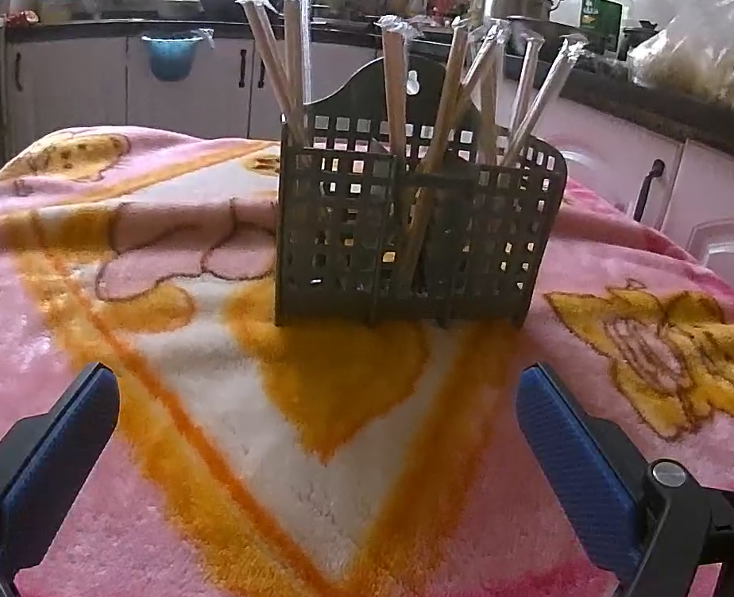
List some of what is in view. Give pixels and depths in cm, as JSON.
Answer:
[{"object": "pink blanket-covered table", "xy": [237, 525], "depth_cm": 17.3}, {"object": "dark grid-walled utensil caddy", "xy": [419, 239], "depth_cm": 29.1}]

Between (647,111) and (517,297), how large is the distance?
44.7cm

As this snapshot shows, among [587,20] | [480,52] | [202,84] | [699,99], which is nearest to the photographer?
[480,52]

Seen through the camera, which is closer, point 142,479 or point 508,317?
point 142,479

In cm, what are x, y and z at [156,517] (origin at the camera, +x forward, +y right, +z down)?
(16.6, -7.9, 8.9)

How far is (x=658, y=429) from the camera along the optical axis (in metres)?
0.25

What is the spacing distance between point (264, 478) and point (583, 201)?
0.60m

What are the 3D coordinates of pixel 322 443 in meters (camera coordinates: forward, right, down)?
(0.219, -0.019, 0.067)

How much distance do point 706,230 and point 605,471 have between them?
599mm

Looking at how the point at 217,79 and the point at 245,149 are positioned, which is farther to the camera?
the point at 217,79

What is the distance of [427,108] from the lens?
0.32m

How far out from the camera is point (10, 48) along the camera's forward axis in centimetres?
108.5

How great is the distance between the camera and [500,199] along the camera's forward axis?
28.6cm

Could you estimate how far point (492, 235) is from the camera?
0.977 ft

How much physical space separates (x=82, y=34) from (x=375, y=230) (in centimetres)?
145.5

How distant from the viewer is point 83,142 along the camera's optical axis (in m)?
0.52

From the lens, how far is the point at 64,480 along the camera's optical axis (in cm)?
7.5

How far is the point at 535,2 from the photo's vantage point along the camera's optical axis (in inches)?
46.91
